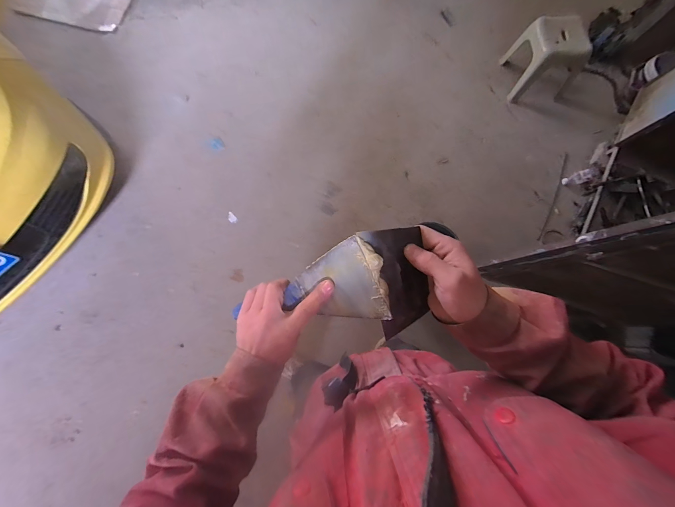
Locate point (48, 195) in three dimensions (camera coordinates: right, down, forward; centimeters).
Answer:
(-111.2, -22.5, 111.0)

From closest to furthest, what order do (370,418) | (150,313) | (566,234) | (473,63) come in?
(370,418)
(150,313)
(566,234)
(473,63)

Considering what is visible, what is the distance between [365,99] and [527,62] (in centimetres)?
95.3

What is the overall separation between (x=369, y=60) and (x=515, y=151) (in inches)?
40.49

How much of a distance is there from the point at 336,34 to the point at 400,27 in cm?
38.2

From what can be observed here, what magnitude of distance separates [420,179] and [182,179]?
4.418ft

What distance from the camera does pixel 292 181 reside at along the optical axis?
5.353ft

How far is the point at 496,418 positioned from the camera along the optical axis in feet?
0.900

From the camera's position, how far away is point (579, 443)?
232mm

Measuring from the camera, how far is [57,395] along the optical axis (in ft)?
4.588

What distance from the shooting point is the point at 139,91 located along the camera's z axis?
1707mm

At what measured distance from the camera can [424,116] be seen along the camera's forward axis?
68.15 inches

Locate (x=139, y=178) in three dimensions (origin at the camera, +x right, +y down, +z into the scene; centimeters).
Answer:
(-107.1, -40.4, 155.8)

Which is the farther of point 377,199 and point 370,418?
point 377,199

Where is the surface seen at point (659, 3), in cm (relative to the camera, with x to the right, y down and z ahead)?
(179.4, -138.8, 160.7)

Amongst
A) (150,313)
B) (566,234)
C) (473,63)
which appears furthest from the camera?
(473,63)

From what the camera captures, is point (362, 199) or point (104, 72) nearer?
point (362, 199)

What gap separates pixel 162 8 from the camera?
1.940 m

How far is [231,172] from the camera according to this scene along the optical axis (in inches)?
63.75

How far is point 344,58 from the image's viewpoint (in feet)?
5.727

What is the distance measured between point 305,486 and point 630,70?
2.622m

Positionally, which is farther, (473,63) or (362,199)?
(473,63)

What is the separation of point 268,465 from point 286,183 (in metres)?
1.336
